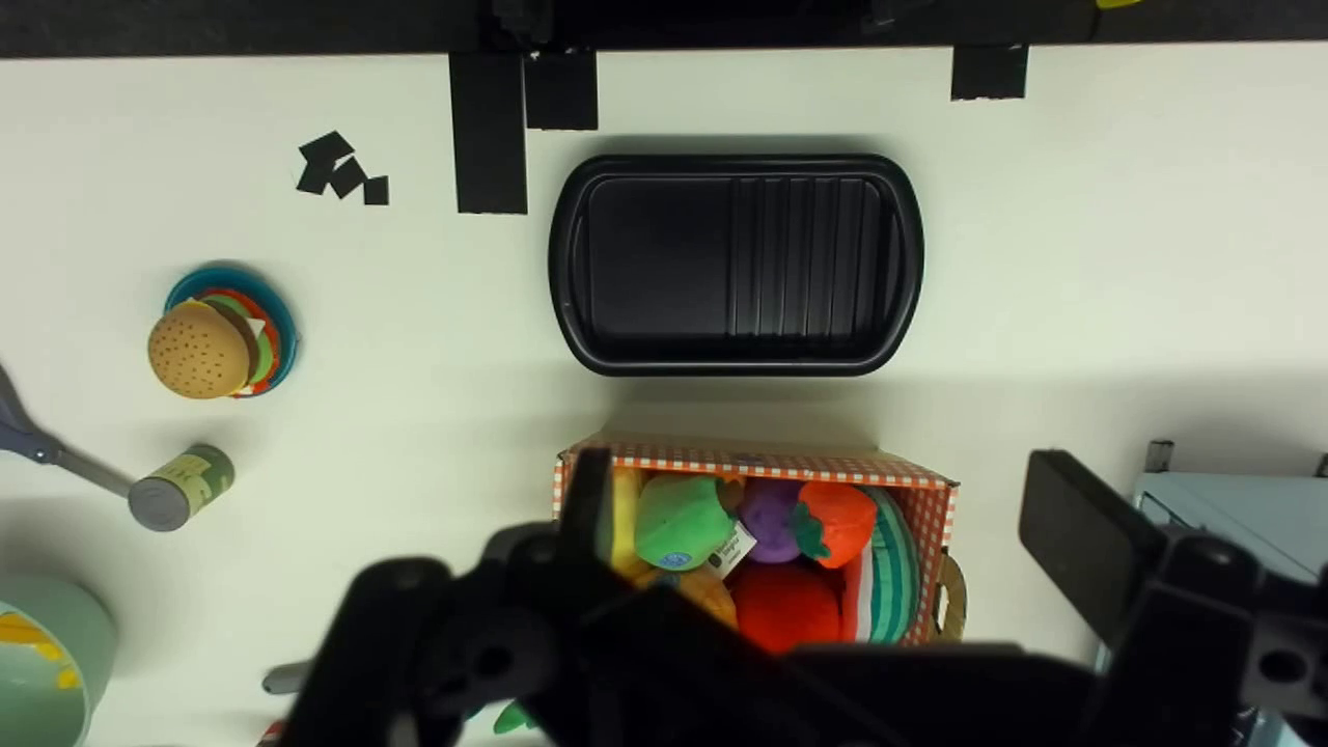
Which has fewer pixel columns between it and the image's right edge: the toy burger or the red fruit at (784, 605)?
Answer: the red fruit
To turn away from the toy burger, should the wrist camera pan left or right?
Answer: right
